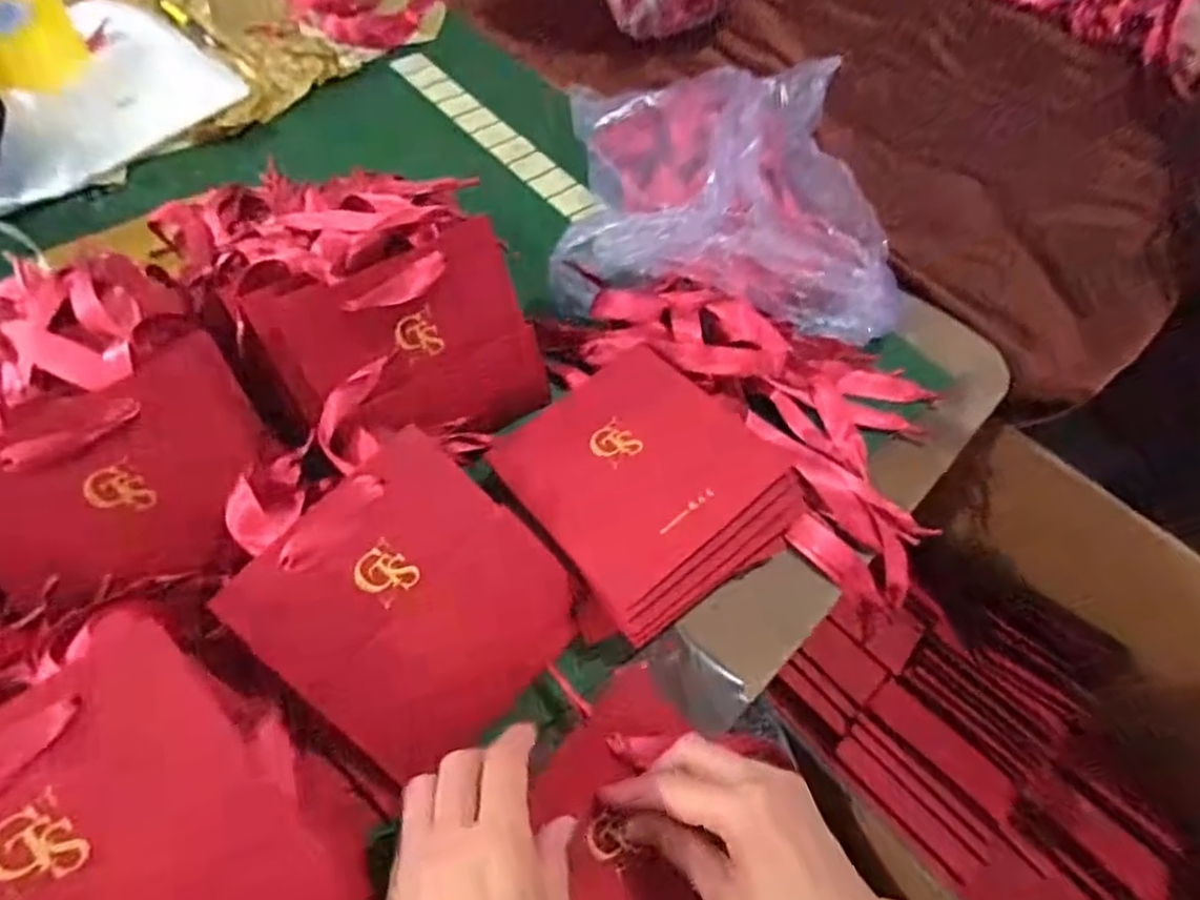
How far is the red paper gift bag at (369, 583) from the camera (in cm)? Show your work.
Endpoints: (307, 508), (509, 710)
True size ~ 16.0 cm
Apparent size = sqrt((509 - 307)**2 + (710 - 508)**2) = 286 px
Focal length ~ 680 px
Depth = focal length * true size / apparent size = 680 * 16.0 / 286 = 38.0 cm
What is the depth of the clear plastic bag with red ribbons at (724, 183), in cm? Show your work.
Endpoints: (549, 272), (892, 272)
True size ~ 29.0 cm
Apparent size = 892 - 549 = 343 px
Depth = focal length * true size / apparent size = 680 * 29.0 / 343 = 57.5 cm
